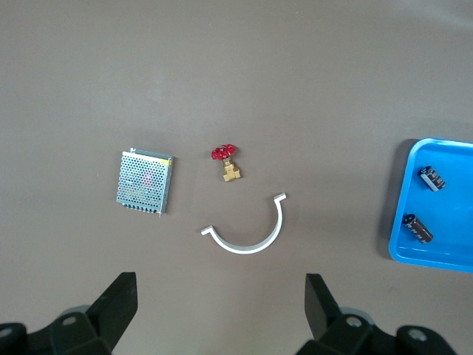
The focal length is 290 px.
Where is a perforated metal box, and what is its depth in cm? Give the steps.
Location: (145, 170)
Opposite edges: (119, 177), (168, 185)
Apparent size = √((168 − 119)² + (185 − 177)²) = 50 px
True size ≈ 10.5 cm
Distance from the camera = focal length × true size ÷ apparent size = 290 × 10.5 ÷ 50 = 60.9 cm
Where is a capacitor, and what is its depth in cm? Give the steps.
Location: (411, 221)
Opposite edges: (405, 216), (430, 241)
Apparent size = √((430 − 405)² + (241 − 216)²) = 35 px
True size ≈ 7.1 cm
Distance from the camera = focal length × true size ÷ apparent size = 290 × 7.1 ÷ 35 = 58.8 cm
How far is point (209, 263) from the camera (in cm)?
65.5
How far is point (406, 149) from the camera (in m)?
0.595
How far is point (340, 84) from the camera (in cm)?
58.2
